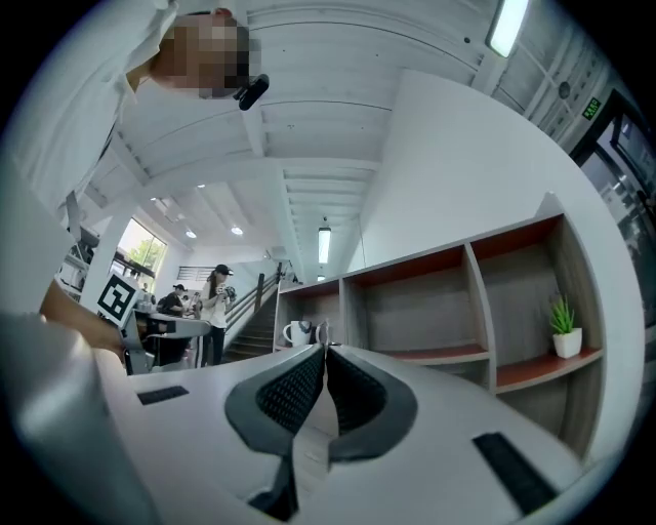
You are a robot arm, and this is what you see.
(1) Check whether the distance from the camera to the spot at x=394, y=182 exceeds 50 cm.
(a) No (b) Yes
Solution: b
